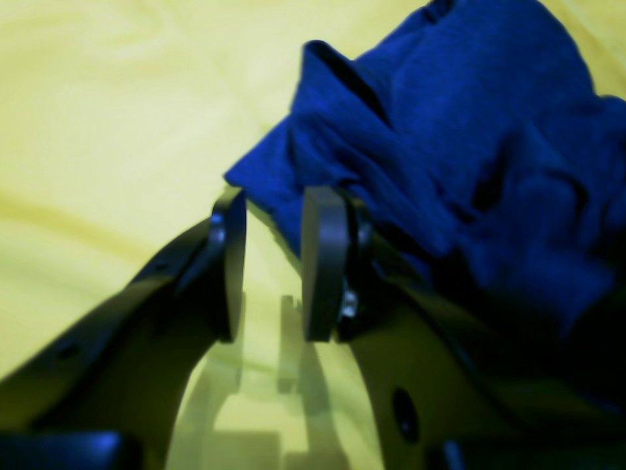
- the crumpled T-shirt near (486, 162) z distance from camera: 8 inches
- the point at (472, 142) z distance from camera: 8 inches
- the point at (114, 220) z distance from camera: 8 inches
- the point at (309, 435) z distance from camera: 7 inches
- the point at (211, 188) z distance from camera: 8 inches
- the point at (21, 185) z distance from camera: 8 inches
